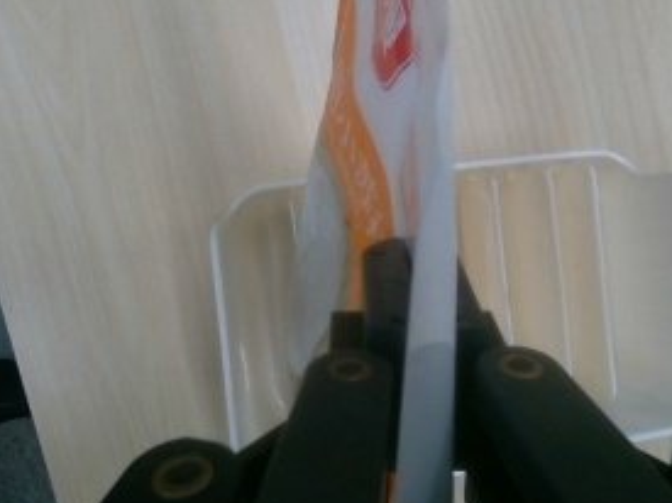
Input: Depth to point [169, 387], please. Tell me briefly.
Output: The camera's distance to point [169, 387] comes out to 31.3 cm.
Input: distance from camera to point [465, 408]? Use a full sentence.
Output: From the viewpoint of this photo, point [465, 408] is 7.5 cm away.
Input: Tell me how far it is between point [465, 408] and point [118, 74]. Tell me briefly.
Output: From point [465, 408] to point [118, 74] it is 29.8 cm.
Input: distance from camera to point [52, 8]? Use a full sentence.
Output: From the viewpoint of this photo, point [52, 8] is 30.0 cm away.
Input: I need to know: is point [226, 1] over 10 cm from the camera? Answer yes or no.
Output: Yes.
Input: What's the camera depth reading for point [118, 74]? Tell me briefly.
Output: The image puts point [118, 74] at a depth of 30.5 cm.
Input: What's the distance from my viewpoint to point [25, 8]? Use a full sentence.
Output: From the viewpoint of this photo, point [25, 8] is 29.9 cm away.
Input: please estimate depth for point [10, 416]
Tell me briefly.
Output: The depth of point [10, 416] is 50.6 cm.
